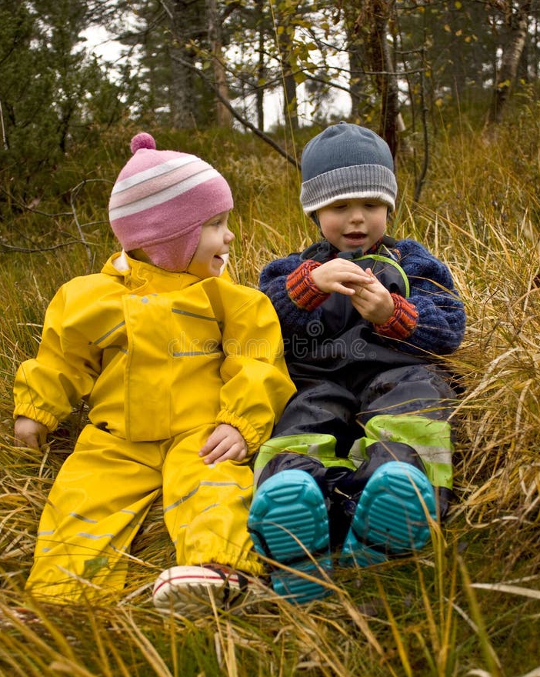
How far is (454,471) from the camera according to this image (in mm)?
1830

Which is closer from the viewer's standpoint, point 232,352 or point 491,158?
point 232,352

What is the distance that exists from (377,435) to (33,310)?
6.78 ft

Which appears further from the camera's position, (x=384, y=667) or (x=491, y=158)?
(x=491, y=158)

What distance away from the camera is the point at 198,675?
45.8 inches

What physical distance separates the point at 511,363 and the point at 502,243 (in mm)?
1089

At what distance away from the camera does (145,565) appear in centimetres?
178

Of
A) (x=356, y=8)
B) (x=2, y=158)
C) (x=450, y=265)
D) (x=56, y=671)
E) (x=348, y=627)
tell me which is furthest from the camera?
(x=2, y=158)

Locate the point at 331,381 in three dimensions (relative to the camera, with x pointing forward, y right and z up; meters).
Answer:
(2.14, 0.21, -0.15)

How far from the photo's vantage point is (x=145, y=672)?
1.23 meters

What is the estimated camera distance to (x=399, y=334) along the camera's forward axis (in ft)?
6.64

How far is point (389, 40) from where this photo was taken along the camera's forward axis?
3836mm

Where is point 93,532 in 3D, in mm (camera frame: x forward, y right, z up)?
(1842, -520, -572)

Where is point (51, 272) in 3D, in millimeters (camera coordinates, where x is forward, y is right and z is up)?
(3605, -1262, 379)

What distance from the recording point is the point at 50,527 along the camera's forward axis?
6.17 ft

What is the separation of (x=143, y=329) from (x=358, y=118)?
2.71 metres

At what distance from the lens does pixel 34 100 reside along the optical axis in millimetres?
4934

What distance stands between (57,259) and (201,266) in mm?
2172

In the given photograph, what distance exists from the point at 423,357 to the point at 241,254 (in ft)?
5.72

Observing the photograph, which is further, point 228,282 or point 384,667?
point 228,282

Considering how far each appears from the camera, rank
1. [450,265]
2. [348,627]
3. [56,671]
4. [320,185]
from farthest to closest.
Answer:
[450,265]
[320,185]
[348,627]
[56,671]

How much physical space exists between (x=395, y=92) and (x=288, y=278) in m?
1.81

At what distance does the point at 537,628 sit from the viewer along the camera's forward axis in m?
1.21
